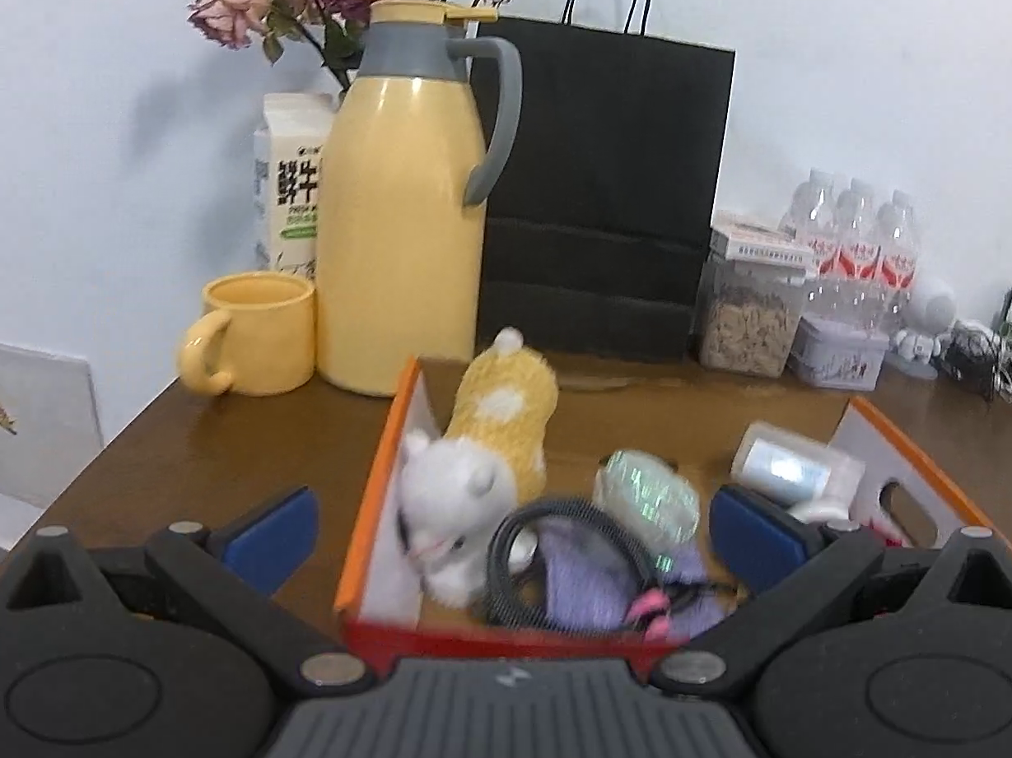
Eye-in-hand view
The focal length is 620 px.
The jug is roughly thirteen centimetres across.
The vector from the jug at pixel (411,176) to the mug at pixel (251,343) has a length of eighteen centimetres.
The depth of the jug is forty-three centimetres.
The image puts the mug at a depth of forty-four centimetres.
